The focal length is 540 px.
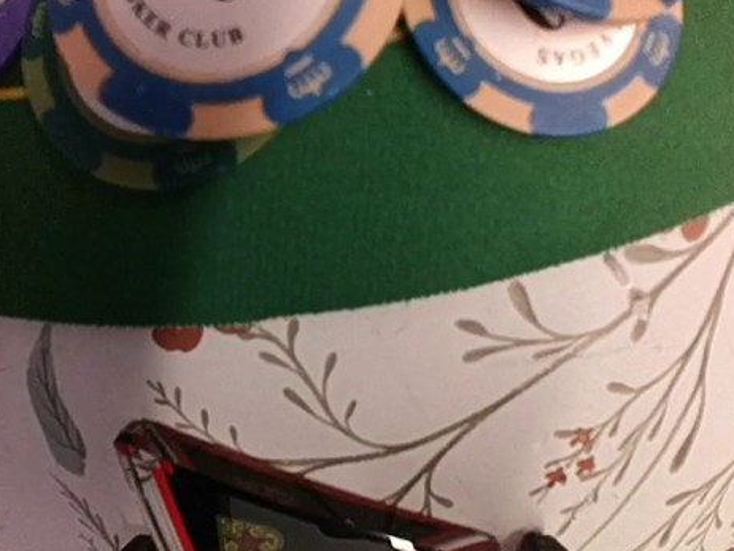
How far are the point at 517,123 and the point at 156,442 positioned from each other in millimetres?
73

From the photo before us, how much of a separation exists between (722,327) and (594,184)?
0.123 feet

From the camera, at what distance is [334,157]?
0.07 meters

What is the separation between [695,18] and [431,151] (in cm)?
4.6

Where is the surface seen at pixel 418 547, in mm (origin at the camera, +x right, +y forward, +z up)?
(9, 85, -47)

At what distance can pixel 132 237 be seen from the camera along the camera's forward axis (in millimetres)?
72

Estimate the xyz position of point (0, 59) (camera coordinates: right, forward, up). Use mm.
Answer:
(-51, 60, 31)

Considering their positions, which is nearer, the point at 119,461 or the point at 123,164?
the point at 123,164

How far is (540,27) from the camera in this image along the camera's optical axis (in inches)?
2.42

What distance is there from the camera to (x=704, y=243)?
0.248 ft

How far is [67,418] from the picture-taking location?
84 millimetres

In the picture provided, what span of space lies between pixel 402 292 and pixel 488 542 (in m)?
0.05

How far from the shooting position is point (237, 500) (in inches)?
3.19

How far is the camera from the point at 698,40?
6.5 centimetres

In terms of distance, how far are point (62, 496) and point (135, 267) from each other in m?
0.05

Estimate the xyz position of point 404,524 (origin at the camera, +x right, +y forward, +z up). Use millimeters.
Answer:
(7, 87, -43)

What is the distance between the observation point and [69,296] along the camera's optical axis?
7.5 centimetres

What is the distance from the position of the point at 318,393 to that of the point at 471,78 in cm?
5.1

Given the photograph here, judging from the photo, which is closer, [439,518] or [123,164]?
[123,164]

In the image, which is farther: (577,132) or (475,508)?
(475,508)

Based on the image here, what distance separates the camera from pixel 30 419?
3.30 inches
